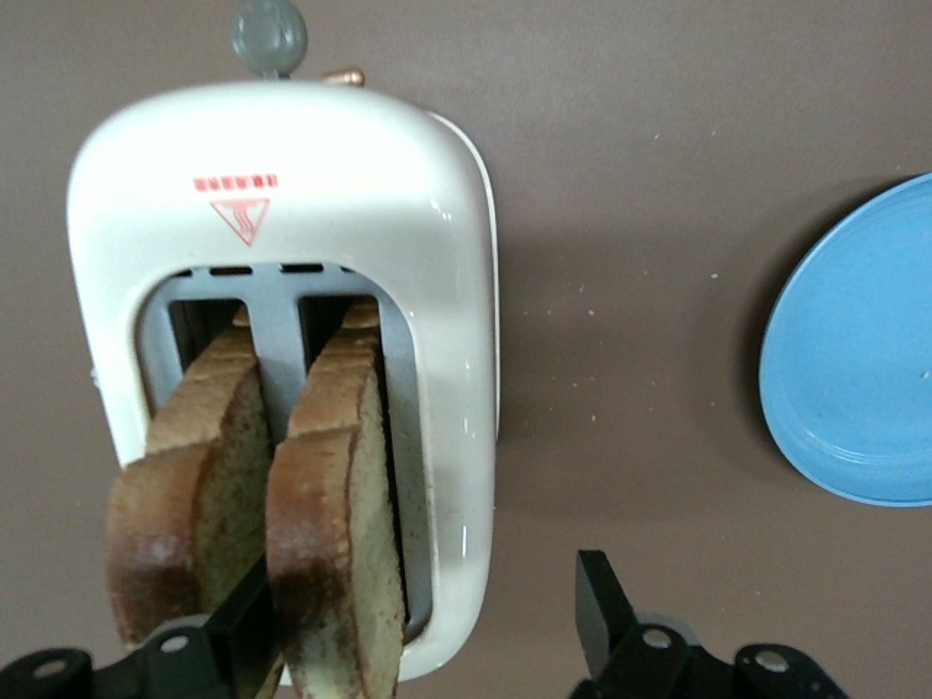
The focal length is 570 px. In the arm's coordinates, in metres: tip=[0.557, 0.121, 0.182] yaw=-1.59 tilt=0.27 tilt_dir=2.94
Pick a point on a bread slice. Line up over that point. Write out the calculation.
Bread slice: pixel (331, 554)
Going straight down, the gripper lands at: (444, 510)
Gap right in the image ~ -0.020 m
Gap up in the image ~ 0.030 m (as if seen from straight overhead; perspective puts the point's pixel below the landing spot)
Image right, in the arm's axes = (cos(yaw), sin(yaw)) = (cos(-1.59), sin(-1.59)) = (-0.019, -1.000)
Image up, in the arm's axes = (-sin(yaw), cos(yaw)) = (1.000, -0.019)
Move = gap right * image right + gap up * image up = -0.020 * (-0.019, -1.000) + 0.030 * (1.000, -0.019) = (0.030, 0.019) m
Goal = tip + move = (0.557, 0.121) + (0.030, 0.019) = (0.587, 0.140) m
Length of the move = sqrt(0.030**2 + 0.019**2) = 0.036 m
Already lined up (within 0.02 m)? 0.036 >= 0.02, so no
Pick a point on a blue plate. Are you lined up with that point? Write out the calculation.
Blue plate: pixel (846, 360)
Going straight down, the gripper lands at: (444, 510)
Gap right in the image ~ 0.224 m
Gap up in the image ~ -0.007 m (as if seen from straight overhead; perspective puts the point's pixel above the landing spot)
Image right, in the arm's axes = (cos(yaw), sin(yaw)) = (cos(-1.59), sin(-1.59)) = (-0.019, -1.000)
Image up, in the arm's axes = (-sin(yaw), cos(yaw)) = (1.000, -0.019)
Move = gap right * image right + gap up * image up = 0.224 * (-0.019, -1.000) + (-0.007) * (1.000, -0.019) = (-0.011, -0.224) m
Goal = tip + move = (0.557, 0.121) + (-0.011, -0.224) = (0.546, -0.103) m
Length of the move = sqrt((-0.011)**2 + (-0.224)**2) = 0.224 m
Lined up (within 0.02 m)? 0.224 >= 0.02, so no
